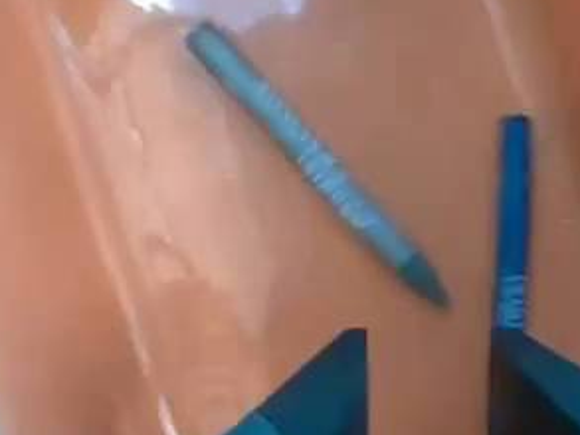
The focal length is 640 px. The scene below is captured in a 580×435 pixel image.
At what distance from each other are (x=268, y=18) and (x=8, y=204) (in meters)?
0.074

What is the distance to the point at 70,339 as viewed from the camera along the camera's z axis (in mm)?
140

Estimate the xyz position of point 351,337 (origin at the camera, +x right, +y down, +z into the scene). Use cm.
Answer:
(1.0, 1.9, 9.9)

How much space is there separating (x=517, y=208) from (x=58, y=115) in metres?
0.115

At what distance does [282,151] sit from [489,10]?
0.205 feet

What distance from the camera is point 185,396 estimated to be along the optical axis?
0.532 feet

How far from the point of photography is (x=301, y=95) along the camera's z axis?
161mm

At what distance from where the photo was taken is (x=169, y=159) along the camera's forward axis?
164mm

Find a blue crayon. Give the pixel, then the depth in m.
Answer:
[507, 224], 0.152 m

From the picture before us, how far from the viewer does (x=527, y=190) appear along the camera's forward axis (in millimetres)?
152

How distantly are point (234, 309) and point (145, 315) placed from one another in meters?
0.022

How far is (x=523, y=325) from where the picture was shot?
0.151 metres

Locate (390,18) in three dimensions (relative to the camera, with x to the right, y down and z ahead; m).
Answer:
(0.025, -0.049, 0.159)

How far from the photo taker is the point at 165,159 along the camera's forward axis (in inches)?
6.47

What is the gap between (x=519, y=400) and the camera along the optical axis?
84mm

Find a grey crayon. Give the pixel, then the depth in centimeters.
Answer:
(315, 167), 15.8 centimeters
